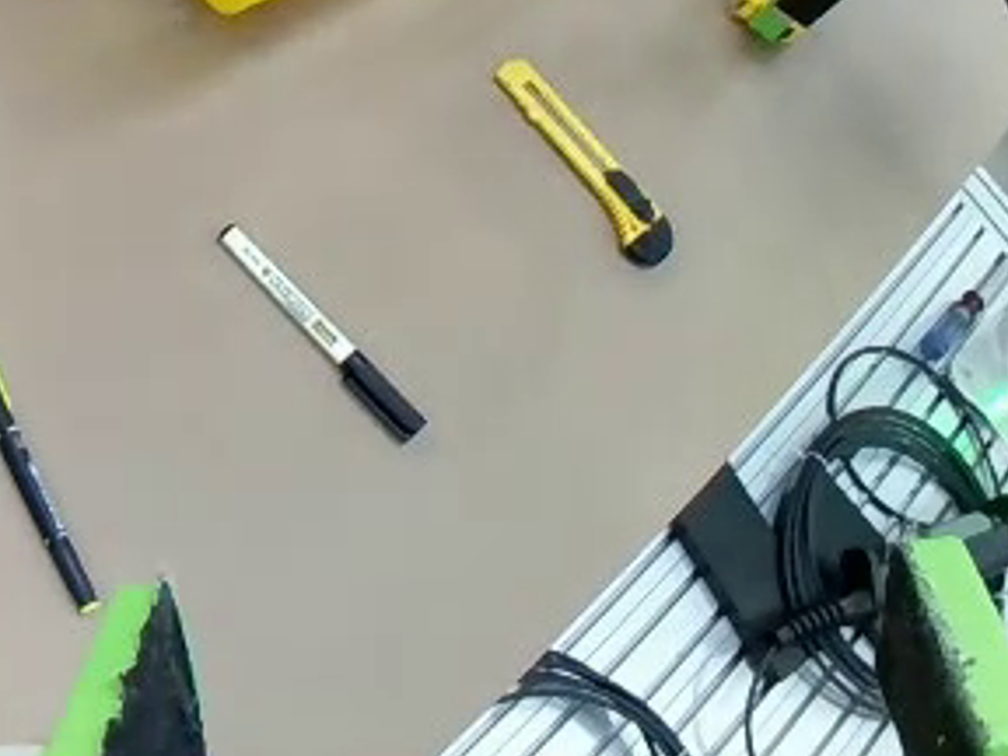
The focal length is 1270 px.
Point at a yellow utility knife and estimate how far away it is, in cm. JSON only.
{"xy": [642, 229], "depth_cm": 71.3}
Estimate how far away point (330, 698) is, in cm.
53.3
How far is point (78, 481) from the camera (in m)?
0.537
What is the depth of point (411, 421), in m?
0.605
